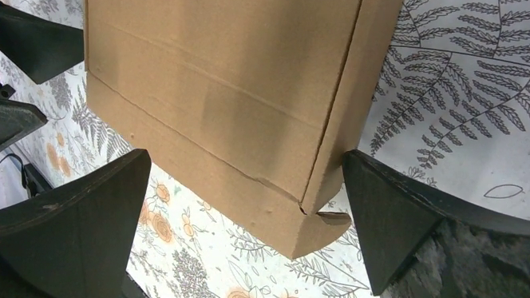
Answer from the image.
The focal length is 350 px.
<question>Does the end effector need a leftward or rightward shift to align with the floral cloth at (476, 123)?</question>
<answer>right</answer>
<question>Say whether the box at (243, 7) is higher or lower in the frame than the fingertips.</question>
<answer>higher</answer>
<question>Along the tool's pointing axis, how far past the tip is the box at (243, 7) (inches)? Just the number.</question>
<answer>1.9</answer>
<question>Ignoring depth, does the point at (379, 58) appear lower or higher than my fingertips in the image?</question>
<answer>higher</answer>
